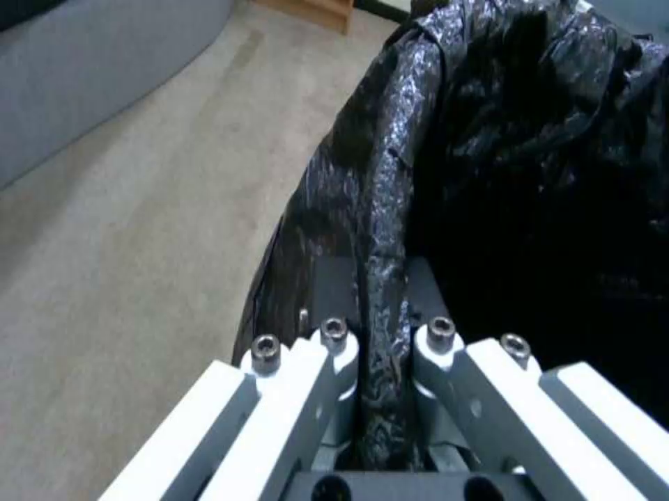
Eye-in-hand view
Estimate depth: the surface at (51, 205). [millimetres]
550
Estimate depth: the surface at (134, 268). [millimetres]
524
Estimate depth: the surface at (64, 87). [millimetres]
582
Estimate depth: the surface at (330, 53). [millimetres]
1171
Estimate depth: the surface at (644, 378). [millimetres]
210
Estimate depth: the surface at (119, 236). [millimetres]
549
